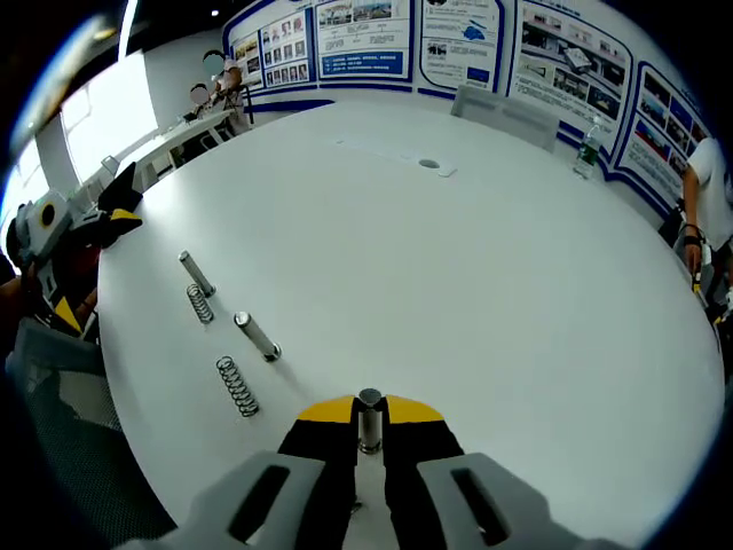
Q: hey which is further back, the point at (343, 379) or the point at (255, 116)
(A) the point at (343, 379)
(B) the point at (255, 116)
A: B
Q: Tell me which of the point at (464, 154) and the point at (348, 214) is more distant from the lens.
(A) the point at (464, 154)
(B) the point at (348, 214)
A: A
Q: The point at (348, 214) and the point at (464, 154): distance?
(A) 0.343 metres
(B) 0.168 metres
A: A
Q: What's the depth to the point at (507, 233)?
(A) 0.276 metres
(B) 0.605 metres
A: A
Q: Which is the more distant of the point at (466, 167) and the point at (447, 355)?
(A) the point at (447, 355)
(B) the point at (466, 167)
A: B
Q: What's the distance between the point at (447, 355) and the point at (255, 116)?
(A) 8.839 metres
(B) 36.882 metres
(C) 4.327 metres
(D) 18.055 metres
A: C
